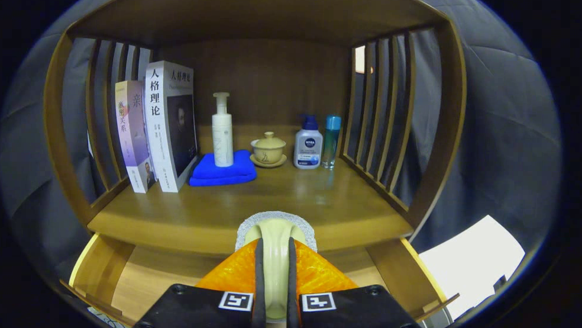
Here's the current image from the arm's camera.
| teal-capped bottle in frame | yes |
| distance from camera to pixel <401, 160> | 29.1 centimeters |
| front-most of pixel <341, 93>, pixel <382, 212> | pixel <382, 212> |
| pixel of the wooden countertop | <313, 199> |
